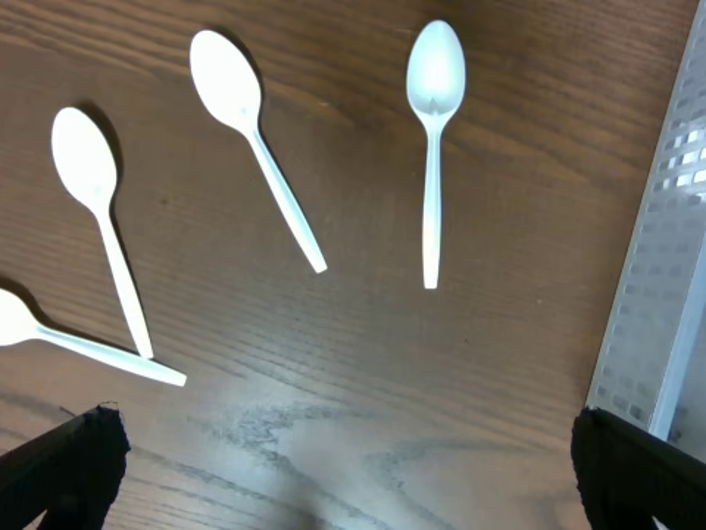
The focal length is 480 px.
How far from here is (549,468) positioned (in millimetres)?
323

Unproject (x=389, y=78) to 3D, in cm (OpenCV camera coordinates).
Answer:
(2.3, -12.2, 31.4)

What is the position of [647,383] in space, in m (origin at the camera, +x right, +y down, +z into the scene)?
(0.166, 0.067, 0.269)

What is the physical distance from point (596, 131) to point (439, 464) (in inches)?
9.64

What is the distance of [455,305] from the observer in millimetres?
319

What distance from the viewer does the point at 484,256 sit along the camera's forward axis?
1.043ft

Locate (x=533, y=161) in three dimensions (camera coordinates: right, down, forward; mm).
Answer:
(119, -68, 316)

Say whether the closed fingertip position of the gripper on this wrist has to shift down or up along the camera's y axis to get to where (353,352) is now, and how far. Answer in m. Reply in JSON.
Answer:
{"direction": "down", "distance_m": 0.024}

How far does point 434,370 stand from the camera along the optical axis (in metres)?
0.320

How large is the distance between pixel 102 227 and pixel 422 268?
0.214m

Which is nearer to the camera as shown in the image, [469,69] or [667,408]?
[667,408]

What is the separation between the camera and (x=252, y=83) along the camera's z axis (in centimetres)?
30.6

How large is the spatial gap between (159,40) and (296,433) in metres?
0.276

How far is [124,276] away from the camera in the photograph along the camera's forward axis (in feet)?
1.028

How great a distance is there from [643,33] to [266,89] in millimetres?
250

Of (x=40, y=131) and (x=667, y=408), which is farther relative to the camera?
(x=40, y=131)

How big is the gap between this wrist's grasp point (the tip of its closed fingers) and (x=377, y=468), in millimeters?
250

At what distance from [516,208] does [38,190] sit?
0.318 meters

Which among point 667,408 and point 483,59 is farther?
point 483,59

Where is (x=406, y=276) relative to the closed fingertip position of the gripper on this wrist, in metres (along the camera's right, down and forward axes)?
(0.038, -0.027, 0.223)

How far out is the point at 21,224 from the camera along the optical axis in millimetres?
313

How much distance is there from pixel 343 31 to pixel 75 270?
23.8cm

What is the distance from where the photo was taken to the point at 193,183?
31.4 centimetres

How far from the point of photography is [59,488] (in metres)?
0.076

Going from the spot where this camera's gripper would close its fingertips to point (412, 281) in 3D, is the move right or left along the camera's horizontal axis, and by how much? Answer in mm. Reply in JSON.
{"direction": "right", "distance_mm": 42}
